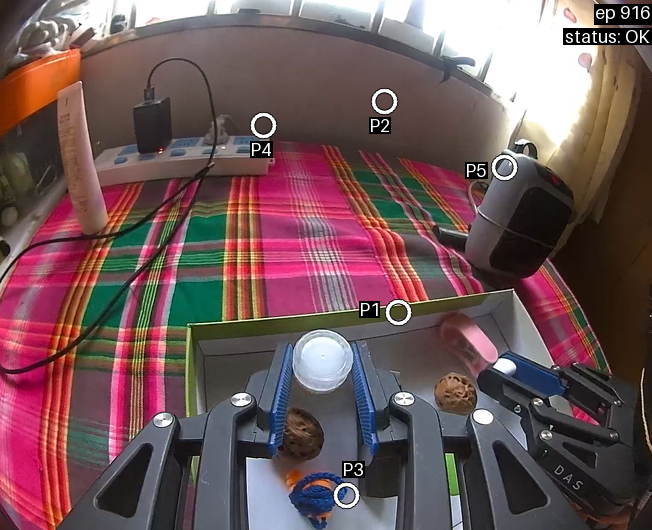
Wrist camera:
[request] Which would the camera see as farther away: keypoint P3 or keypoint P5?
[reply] Keypoint P5
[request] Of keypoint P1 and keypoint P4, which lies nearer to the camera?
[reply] Keypoint P1
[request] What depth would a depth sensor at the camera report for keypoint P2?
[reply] 0.407 metres
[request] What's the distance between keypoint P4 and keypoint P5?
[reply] 0.365 metres
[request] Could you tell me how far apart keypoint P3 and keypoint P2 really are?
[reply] 0.532 metres
